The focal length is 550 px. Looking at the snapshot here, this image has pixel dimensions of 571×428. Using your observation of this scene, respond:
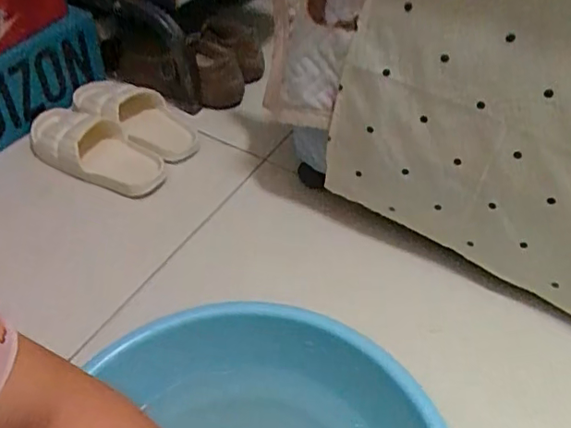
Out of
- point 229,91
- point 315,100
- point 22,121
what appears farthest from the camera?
point 229,91

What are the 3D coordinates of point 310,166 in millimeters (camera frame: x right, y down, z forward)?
(38, -72, 823)

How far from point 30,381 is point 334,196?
1.830 ft

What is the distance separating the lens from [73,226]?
87.3 centimetres

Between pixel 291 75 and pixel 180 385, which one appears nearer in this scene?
pixel 180 385

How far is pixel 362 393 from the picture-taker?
541 mm

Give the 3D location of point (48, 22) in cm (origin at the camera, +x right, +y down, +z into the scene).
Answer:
(-39.2, -31.7, 90.2)

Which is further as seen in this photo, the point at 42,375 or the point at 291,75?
the point at 291,75

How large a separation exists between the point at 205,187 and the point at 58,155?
0.766 ft

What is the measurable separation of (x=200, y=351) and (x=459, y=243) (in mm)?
373

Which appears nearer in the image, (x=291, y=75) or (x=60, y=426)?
(x=60, y=426)

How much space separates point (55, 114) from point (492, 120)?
2.266 ft

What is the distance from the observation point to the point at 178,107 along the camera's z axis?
38.39 inches

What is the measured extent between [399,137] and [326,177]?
0.508ft

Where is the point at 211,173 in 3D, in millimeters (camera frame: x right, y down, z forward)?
(-127, -69, 932)

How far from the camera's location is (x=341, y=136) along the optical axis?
0.726 metres

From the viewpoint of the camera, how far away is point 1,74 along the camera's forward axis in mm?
859

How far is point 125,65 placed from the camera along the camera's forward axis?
100.9 cm

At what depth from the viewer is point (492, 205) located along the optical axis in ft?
2.180

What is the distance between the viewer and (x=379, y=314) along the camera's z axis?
0.851 m

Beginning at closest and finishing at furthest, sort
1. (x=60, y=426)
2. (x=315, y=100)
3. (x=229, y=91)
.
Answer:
(x=60, y=426), (x=315, y=100), (x=229, y=91)

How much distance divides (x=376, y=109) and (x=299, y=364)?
1.047ft

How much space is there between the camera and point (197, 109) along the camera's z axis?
1.008 metres
